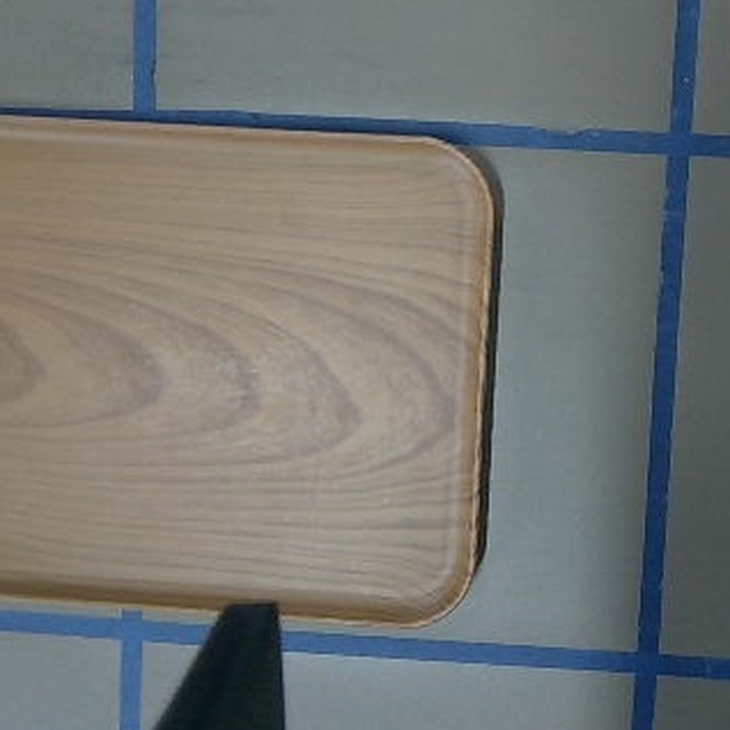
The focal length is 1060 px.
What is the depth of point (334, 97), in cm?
48.5
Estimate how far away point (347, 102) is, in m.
0.485
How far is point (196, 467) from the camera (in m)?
0.498
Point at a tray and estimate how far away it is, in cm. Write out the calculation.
Location: (138, 361)
Opposite edges: (135, 602), (161, 125)
Size in the image = sqrt((161 - 135)^2 + (602 - 125)^2) = 478 px
True size: about 22.5 cm
Depth = focal length * true size / size in the image = 1060 * 22.5 / 478 = 49.9 cm
